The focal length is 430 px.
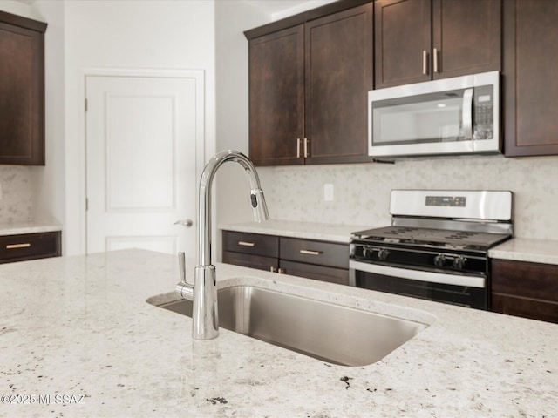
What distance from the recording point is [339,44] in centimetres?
291

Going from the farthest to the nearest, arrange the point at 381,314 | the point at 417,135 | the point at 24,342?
1. the point at 417,135
2. the point at 381,314
3. the point at 24,342

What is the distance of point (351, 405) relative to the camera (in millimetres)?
598

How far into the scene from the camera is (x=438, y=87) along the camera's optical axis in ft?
7.94

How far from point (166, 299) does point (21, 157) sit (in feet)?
8.88

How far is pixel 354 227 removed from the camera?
10.2 feet

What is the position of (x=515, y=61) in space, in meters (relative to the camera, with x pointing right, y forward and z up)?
(1.21, 2.20, 0.75)

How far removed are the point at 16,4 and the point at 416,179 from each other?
11.0 ft

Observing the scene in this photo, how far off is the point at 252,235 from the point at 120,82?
5.03 ft

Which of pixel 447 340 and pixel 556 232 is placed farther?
pixel 556 232

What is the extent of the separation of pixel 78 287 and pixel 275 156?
221 centimetres

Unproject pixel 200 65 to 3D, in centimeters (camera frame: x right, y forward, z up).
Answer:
(-61, 331, 110)

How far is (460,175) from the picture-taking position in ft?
8.88

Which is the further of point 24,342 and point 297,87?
point 297,87

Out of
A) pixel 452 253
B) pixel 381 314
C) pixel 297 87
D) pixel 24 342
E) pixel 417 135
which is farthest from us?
pixel 297 87

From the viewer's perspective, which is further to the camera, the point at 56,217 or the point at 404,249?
the point at 56,217

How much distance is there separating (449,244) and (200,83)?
7.19 ft

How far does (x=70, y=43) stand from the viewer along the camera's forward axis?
3.17 metres

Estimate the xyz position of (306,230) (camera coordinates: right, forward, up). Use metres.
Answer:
(0.19, 2.91, -0.14)

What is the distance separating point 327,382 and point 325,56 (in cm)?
269

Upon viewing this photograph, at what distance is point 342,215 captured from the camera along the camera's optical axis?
3309 millimetres

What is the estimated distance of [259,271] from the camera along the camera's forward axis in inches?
61.3

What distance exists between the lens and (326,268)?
107 inches
